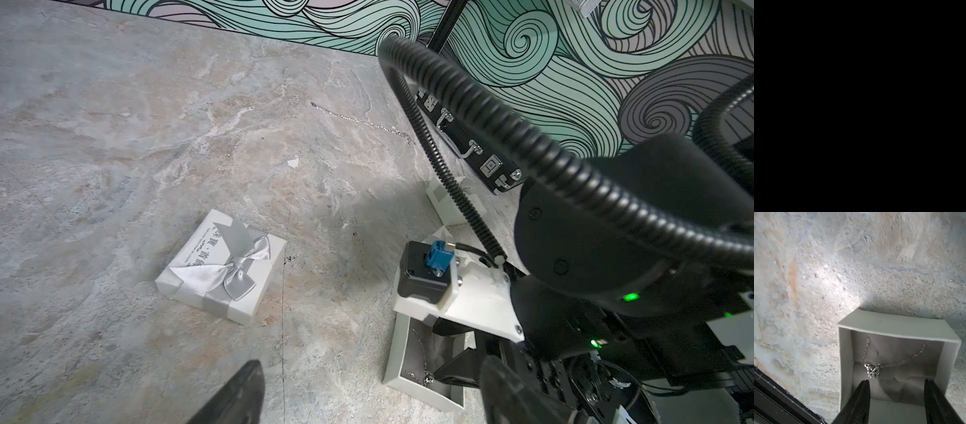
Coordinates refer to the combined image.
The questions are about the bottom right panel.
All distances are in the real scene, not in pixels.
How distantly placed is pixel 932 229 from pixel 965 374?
11.5cm

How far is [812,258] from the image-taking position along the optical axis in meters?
0.113

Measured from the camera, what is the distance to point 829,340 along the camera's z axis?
5.16 inches

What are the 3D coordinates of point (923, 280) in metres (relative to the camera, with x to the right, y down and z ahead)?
(0.047, -0.026, 0.090)

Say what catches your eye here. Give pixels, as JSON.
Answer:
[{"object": "thin silver necklace", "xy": [873, 371]}, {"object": "open white cardboard box", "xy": [898, 322]}]

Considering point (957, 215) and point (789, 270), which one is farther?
point (789, 270)

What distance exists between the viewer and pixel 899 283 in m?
0.097

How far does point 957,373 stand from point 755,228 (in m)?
0.195

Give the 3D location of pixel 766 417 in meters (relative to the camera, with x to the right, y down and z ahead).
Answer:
(-0.099, 0.103, 0.184)

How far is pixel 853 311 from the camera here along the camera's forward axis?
4.31 inches

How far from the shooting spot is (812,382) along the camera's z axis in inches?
5.99

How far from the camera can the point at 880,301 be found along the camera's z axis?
0.106 metres

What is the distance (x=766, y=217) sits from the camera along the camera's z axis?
0.376ft

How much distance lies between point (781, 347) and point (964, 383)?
0.567 ft

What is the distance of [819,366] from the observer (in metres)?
0.143

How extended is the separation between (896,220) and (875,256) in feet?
0.087

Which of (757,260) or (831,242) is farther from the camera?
(757,260)
